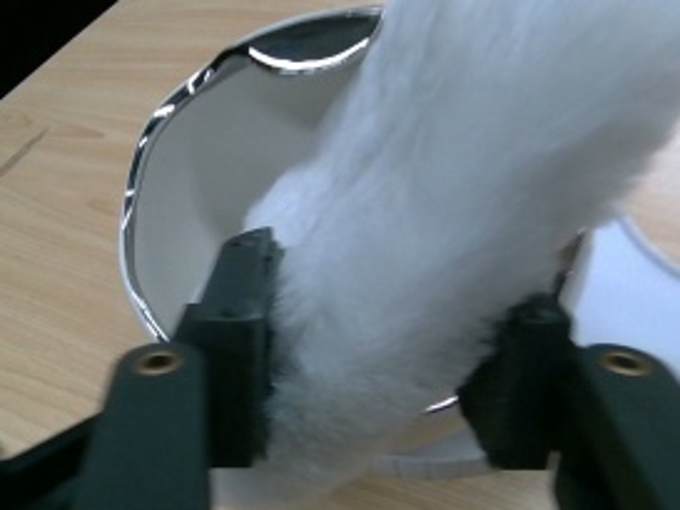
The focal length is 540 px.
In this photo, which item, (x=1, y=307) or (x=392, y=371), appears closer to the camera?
(x=392, y=371)

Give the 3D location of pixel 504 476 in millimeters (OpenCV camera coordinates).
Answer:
(54, 73, 183)

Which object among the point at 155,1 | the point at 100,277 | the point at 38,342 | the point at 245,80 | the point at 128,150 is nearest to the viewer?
the point at 245,80

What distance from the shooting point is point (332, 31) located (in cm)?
15.7

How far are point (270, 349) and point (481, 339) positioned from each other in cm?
3.2

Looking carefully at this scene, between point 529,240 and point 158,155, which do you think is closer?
point 529,240

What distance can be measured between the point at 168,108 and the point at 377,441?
0.123m

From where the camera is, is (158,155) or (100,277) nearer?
(158,155)

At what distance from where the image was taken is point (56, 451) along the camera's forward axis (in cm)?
6.3

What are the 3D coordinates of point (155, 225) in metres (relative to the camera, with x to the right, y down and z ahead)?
(-0.058, -0.009, 0.168)

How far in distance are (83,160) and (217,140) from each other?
207 millimetres

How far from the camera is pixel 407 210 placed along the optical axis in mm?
77

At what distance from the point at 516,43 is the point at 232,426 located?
0.207 ft

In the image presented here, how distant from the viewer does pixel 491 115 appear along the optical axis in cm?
6.8

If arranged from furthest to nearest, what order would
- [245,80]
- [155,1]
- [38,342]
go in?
[155,1]
[38,342]
[245,80]

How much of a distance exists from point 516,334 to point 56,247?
0.924ft

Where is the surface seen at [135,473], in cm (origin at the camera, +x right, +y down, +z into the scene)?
(-2.0, 2.1, 5.2)

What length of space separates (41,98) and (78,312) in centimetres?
22.6

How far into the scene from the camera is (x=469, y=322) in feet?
0.256

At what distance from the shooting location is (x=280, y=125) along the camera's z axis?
0.172 m

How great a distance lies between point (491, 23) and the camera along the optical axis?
67 mm

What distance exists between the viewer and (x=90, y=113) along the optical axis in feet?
1.221

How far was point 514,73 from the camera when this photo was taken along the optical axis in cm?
6.5
